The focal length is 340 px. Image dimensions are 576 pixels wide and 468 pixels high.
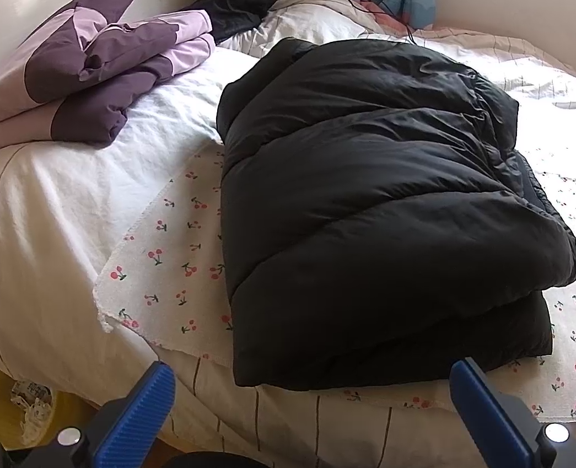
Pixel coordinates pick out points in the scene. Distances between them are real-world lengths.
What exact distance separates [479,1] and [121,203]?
4.193 ft

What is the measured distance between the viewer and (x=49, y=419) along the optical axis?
38.9 cm

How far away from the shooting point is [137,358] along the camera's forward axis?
24.2cm

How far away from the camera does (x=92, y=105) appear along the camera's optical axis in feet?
0.994

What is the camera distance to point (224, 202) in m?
0.252

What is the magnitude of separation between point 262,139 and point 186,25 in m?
0.323

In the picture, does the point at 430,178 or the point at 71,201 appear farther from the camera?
the point at 71,201

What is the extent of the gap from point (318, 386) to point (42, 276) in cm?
26.0

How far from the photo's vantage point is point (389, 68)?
0.269 meters

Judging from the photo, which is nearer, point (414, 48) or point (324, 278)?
point (324, 278)

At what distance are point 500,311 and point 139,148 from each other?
1.237ft

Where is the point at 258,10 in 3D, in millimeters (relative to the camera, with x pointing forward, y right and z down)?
(782, -91, -613)

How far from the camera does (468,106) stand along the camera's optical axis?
0.814 ft

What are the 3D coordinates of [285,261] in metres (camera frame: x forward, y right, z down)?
(0.181, -0.001, 0.014)

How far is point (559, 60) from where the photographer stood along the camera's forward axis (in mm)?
853

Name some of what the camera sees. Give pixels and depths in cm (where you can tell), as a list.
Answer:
- folded purple jacket (91,72): 28.0 cm
- yellow bin (19,414)
- black puffer jacket (366,210): 17.5 cm

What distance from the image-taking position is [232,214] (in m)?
0.229

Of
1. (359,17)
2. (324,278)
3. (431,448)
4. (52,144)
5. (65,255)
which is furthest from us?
(359,17)
